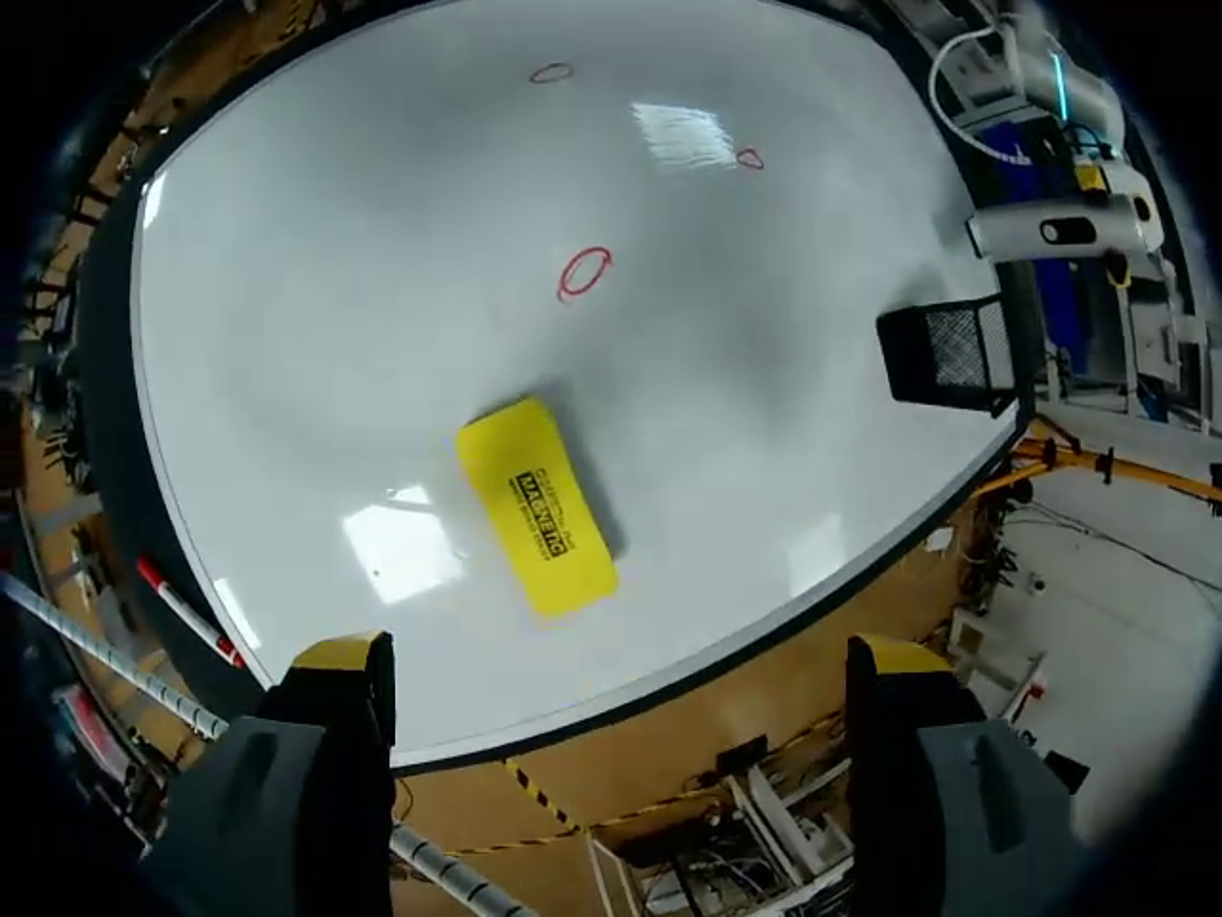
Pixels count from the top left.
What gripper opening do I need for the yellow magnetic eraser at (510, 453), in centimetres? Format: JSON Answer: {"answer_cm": 4.6}
